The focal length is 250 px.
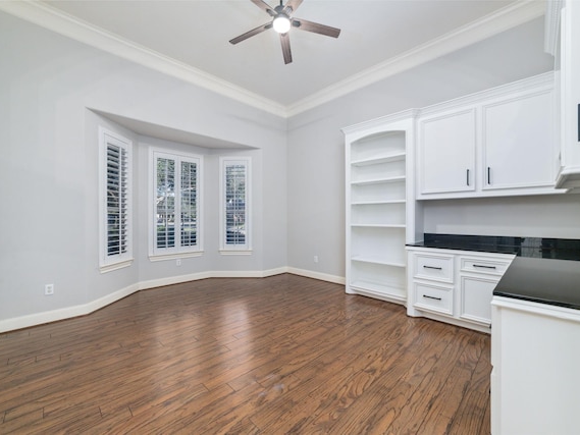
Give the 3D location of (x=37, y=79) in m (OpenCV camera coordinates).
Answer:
(-2.77, -1.51, 2.85)

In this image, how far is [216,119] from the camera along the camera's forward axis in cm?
433

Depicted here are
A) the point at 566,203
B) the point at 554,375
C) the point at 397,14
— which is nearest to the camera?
the point at 554,375

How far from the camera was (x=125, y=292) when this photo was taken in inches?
152

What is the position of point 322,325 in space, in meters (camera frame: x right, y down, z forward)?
(0.37, 1.21, 2.79)

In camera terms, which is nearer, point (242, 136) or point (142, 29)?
point (142, 29)

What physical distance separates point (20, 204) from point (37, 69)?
149 centimetres

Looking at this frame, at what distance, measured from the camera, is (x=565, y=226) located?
242cm

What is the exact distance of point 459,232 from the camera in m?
3.07

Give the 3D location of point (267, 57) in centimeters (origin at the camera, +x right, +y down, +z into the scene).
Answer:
(-32, -234, 368)

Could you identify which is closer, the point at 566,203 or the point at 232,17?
the point at 566,203

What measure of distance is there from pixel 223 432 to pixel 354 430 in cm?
74

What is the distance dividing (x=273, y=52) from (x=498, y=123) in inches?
116

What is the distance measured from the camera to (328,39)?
328 centimetres

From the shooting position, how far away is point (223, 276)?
503cm

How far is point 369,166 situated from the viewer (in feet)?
12.8

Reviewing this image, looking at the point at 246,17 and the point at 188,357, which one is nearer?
the point at 188,357

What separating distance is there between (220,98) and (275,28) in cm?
211

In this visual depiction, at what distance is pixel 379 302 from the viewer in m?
3.50

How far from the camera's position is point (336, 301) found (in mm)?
3563

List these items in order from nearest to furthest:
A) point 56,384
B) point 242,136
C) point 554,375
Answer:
point 554,375, point 56,384, point 242,136

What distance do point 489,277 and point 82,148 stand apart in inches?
189

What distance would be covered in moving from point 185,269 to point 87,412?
10.4ft
